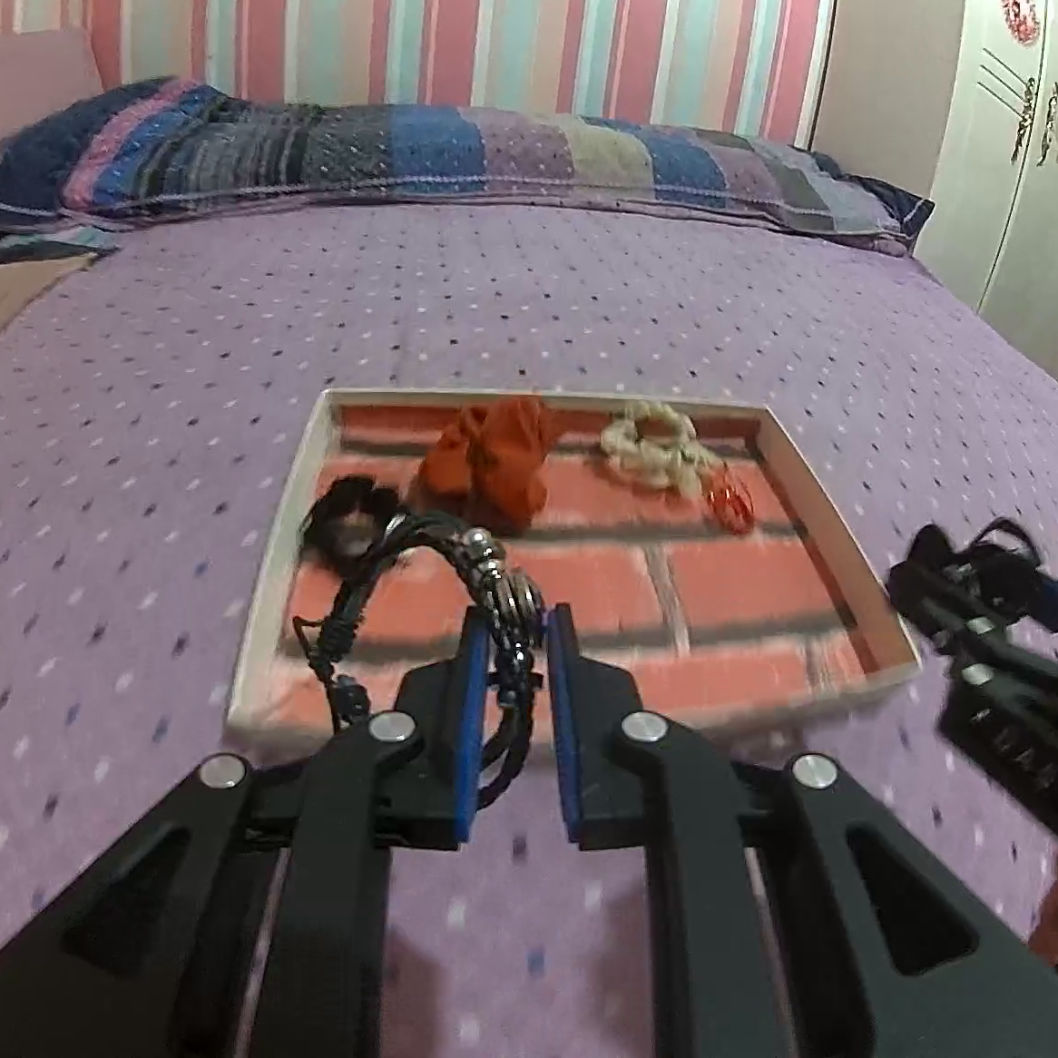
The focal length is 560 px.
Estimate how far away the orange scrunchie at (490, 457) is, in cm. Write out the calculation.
Actual size ≈ 6.9 cm
Edges: (473, 505), (523, 396)
Apparent size = √((523 - 473)² + (505 - 396)²) = 120 px
Depth = focal length × actual size / apparent size = 560 × 6.9 / 120 = 32.2 cm
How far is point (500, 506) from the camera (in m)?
0.312
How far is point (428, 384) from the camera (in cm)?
44.6
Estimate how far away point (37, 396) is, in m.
0.388
